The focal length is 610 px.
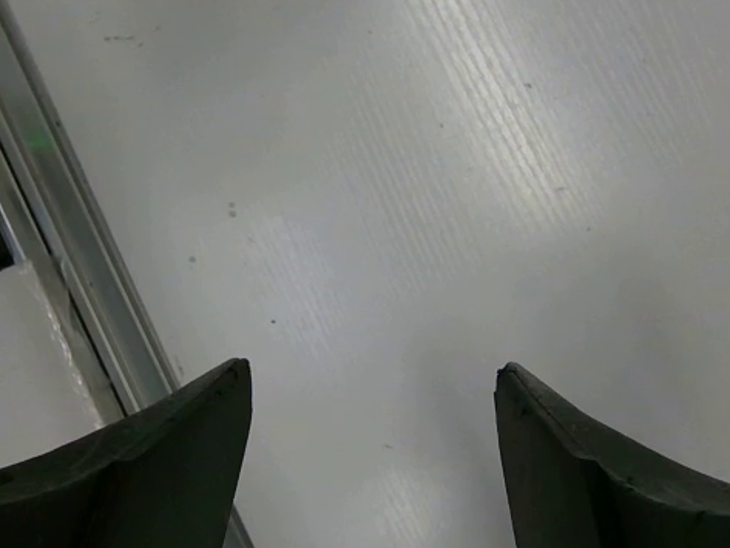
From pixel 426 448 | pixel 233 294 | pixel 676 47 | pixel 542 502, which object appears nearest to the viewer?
pixel 542 502

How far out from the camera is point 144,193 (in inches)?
14.96

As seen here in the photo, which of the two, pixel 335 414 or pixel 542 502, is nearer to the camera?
pixel 542 502

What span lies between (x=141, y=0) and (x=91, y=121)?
79mm

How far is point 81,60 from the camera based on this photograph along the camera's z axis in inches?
15.30

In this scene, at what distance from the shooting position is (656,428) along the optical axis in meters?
0.295

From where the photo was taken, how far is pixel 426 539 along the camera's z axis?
336 mm

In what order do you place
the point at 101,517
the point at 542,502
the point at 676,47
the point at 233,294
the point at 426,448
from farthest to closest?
the point at 233,294 → the point at 426,448 → the point at 676,47 → the point at 542,502 → the point at 101,517

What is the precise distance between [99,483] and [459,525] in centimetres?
29.0

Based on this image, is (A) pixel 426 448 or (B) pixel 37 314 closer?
(A) pixel 426 448

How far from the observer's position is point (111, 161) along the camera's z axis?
386mm

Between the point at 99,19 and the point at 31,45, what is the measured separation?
0.054 metres

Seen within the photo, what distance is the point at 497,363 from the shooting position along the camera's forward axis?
31.8cm

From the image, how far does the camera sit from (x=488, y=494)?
0.324 m

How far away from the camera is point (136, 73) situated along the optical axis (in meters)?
0.376

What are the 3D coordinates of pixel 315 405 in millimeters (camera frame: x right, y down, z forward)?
(-29, 77, 352)

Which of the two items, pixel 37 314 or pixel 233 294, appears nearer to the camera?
pixel 233 294

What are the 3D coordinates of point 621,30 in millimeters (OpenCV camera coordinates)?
(125, -119, 291)

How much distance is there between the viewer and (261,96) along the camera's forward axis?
0.351 metres

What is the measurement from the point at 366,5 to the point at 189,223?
161 millimetres

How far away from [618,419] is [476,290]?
0.098m

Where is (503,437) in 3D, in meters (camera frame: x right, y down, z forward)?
(0.031, 0.037, 0.134)

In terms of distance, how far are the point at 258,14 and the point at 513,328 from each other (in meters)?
0.225
